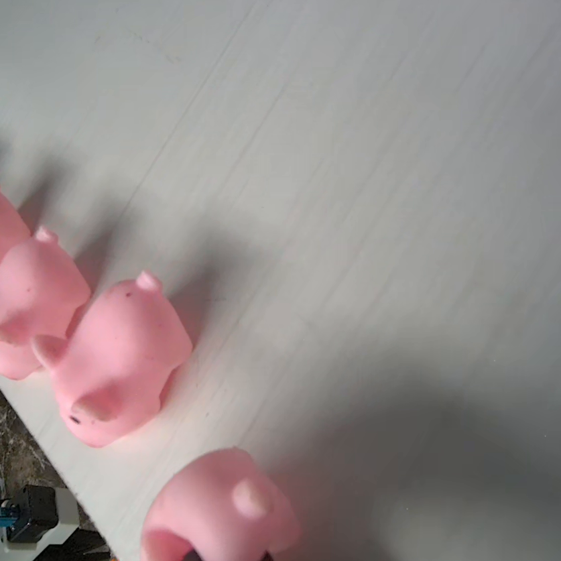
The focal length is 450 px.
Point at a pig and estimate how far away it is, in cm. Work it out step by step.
Pixel: (112, 368)
Edges: (56, 394), (183, 325)
Size in pixels = sqrt((183 - 56)**2 + (394 - 325)**2) = 145 px
Real size ~ 3.9 cm
Depth = focal length * real size / size in pixels = 450 * 3.9 / 145 = 12.1 cm
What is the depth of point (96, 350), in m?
0.121
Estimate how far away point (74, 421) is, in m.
0.125
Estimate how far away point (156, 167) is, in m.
0.168
